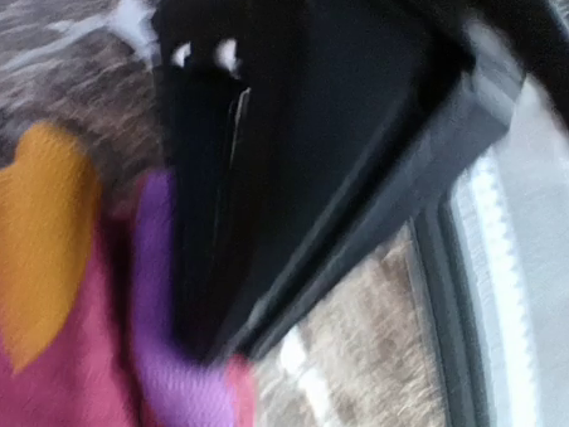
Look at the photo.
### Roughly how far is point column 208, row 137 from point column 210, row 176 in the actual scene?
The real-world distance between point column 208, row 137 and point column 210, row 176 is approximately 0.9 centimetres.

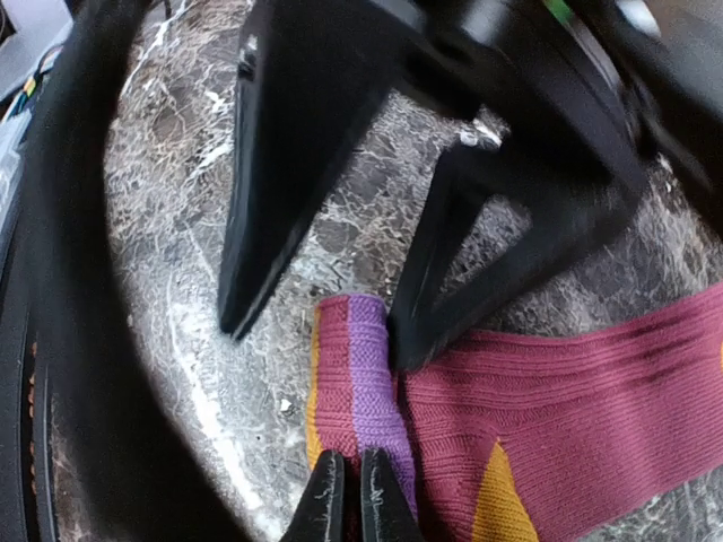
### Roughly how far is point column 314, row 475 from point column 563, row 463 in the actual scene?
The real-world distance between point column 314, row 475 and point column 563, row 463 is approximately 8.2 centimetres.

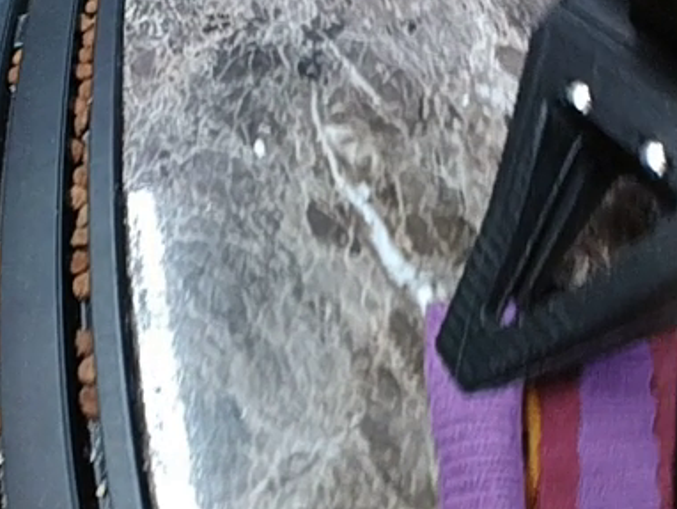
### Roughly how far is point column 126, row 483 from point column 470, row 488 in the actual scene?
The real-world distance between point column 126, row 483 and point column 470, row 488 is approximately 8.1 centimetres.

